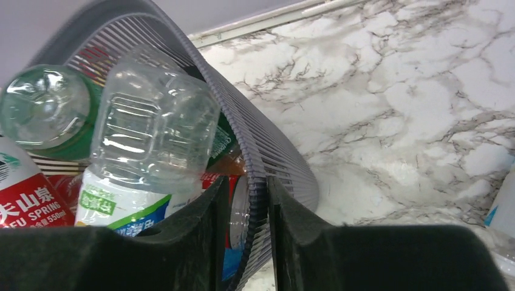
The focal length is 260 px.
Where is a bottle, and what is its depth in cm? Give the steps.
Pixel: (48, 97)
Endpoints: (38, 154), (55, 65)
Size in pixels = sqrt((55 - 38)^2 + (154 - 65)^2) = 91 px
Physical size: about 5.5 cm
Distance = focal length * physical size / size in pixels = 260 * 5.5 / 91 = 15.7 cm
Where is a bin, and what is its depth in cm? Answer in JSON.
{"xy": [115, 24], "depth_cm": 19.6}
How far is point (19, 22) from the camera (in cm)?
44.6
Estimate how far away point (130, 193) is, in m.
0.142
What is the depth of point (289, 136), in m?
0.442
